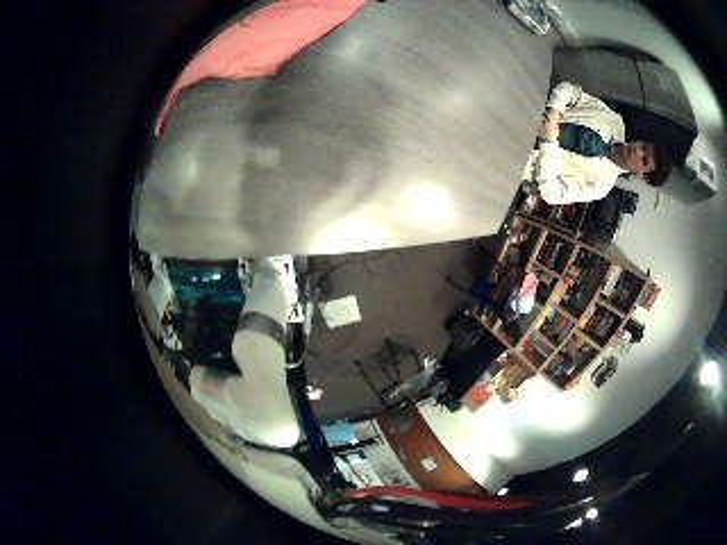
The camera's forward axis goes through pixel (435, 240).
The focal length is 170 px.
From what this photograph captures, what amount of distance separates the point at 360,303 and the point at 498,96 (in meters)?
1.47

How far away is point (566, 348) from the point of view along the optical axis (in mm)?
1292

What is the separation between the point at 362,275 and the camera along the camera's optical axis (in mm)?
1179

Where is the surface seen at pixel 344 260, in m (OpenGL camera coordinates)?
(-0.629, -0.136, -1.071)

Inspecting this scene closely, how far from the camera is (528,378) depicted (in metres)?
1.54

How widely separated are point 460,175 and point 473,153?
59 mm

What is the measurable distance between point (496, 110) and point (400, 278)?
1293mm

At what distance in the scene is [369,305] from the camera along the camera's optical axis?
1305 millimetres

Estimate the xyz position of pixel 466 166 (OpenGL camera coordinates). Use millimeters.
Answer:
(63, 152, -333)

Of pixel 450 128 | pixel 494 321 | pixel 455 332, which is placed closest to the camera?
pixel 450 128

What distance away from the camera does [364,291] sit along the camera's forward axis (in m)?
1.24

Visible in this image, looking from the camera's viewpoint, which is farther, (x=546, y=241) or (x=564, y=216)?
(x=546, y=241)

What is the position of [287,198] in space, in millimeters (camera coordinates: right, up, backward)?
(-212, 59, -189)

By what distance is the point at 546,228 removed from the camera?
5.089ft

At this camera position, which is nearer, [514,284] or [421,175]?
[421,175]

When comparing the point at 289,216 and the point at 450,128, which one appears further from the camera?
the point at 450,128

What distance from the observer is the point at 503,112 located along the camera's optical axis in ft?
1.05

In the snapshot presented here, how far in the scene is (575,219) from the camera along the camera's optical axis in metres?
1.50

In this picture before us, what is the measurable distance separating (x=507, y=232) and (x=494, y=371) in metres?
1.76

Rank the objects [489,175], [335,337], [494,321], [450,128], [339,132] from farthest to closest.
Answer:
[494,321] > [335,337] > [489,175] > [450,128] > [339,132]

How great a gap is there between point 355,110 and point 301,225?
0.615 feet

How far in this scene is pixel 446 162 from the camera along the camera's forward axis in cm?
30.4

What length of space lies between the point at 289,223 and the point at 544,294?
2.26 metres
